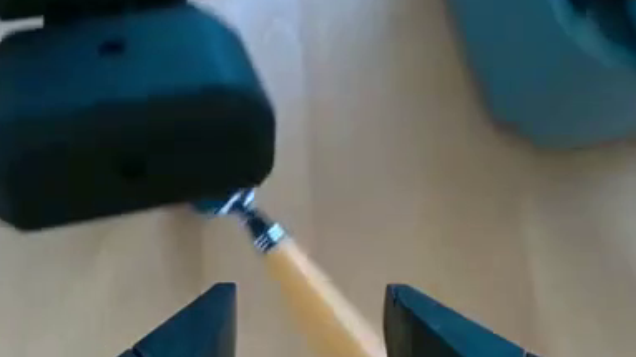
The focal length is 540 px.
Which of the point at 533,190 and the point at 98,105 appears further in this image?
the point at 533,190

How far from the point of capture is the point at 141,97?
10.4 centimetres

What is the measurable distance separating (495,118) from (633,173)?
68mm

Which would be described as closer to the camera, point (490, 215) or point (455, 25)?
point (490, 215)

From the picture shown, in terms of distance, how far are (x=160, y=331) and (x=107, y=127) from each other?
0.044 m

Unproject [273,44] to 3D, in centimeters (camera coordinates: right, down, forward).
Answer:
(-2.3, -6.6, 26.8)

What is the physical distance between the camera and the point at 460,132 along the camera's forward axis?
263 mm

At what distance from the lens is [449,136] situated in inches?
10.28

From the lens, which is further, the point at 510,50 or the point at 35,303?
the point at 510,50

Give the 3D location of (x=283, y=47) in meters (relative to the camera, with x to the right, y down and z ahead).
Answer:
(-0.018, -0.064, 0.268)

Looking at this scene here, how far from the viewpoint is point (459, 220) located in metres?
0.245

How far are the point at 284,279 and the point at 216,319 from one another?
0.138m

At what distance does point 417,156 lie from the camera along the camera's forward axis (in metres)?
0.254

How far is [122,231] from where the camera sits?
0.719ft

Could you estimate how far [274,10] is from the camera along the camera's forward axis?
0.276 m

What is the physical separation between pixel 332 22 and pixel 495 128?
0.095m

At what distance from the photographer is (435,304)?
9.6 centimetres

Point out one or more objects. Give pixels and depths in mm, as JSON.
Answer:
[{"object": "handle", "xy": [321, 316], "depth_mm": 216}]
